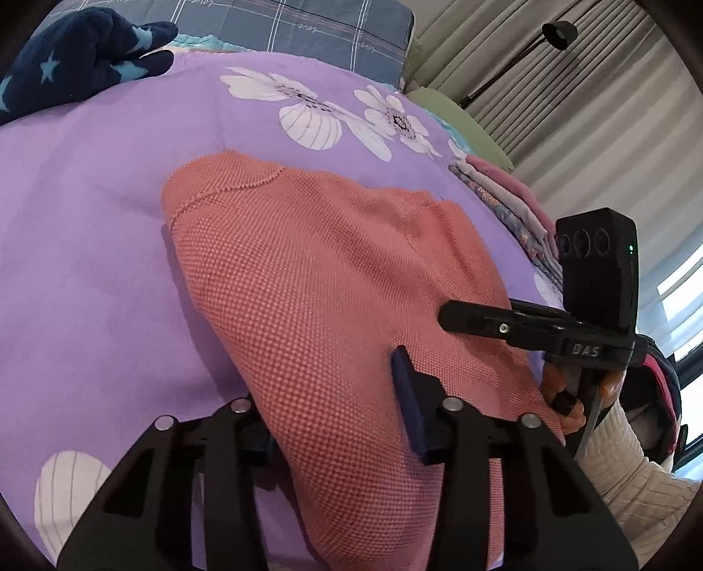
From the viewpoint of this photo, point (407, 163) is 0.268 metres away.
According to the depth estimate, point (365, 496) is 0.063 metres from the camera.
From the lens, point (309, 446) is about 0.067 metres away.
